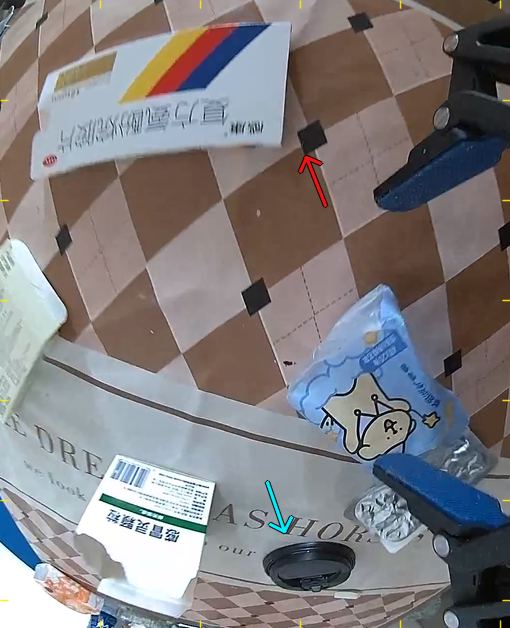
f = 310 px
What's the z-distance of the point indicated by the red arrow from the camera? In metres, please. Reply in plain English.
It's roughly 0.131 metres from the lens.

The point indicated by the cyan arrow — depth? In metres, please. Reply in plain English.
It's roughly 0.207 metres from the lens.

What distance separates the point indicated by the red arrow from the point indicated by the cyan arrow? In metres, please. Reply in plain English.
Just about 0.267 metres.

